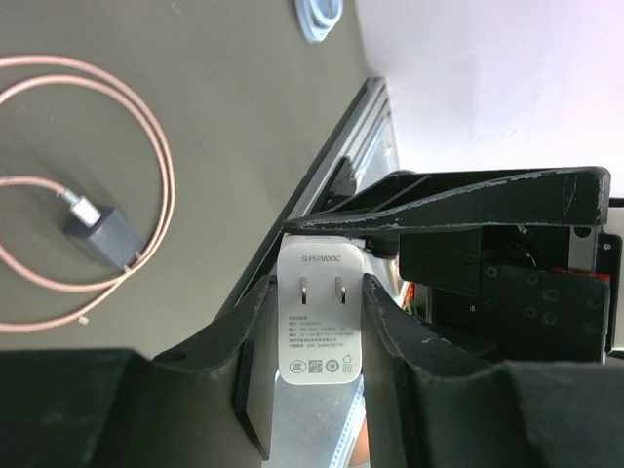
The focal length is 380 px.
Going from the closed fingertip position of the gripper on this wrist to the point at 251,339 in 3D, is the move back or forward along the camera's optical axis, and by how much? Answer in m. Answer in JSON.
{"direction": "back", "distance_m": 0.061}

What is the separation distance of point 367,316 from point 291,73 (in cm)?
39.8

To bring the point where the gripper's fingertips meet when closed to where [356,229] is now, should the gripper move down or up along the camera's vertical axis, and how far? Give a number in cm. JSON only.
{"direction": "up", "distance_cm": 2.1}

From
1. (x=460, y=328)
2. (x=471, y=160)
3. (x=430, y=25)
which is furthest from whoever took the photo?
(x=471, y=160)

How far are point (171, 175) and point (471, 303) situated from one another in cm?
24.6

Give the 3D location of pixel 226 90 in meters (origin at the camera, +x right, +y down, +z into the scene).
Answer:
(-0.085, -0.136, 0.356)

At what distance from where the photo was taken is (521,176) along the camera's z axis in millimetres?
146

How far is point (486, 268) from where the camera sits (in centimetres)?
17.9

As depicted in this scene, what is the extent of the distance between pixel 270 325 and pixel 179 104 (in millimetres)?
255

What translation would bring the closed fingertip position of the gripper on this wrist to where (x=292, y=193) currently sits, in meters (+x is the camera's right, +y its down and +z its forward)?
(-0.033, -0.072, 0.339)

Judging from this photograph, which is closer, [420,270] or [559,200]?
[559,200]

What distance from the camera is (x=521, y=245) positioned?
0.180 meters

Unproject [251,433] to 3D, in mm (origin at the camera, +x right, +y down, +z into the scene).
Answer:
(-15, 46, 88)

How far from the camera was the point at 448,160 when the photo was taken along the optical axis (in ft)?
2.562

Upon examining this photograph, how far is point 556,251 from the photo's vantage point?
17.0 centimetres

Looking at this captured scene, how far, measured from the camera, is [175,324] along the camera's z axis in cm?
34.2

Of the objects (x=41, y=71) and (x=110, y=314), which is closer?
(x=41, y=71)

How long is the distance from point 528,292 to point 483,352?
33 mm

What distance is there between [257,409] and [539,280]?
130 mm

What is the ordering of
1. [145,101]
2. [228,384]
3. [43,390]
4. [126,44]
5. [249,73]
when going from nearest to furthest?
[43,390] < [228,384] < [126,44] < [145,101] < [249,73]

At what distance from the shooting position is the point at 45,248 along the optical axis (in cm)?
23.5

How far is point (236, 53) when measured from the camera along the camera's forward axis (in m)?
0.361

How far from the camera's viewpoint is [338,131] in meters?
0.579

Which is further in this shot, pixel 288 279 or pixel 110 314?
pixel 110 314

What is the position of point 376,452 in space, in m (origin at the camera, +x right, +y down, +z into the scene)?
(0.015, 0.056, 0.097)

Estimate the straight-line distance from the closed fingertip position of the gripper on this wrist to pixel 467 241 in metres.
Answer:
0.082

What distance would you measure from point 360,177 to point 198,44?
15.46 inches
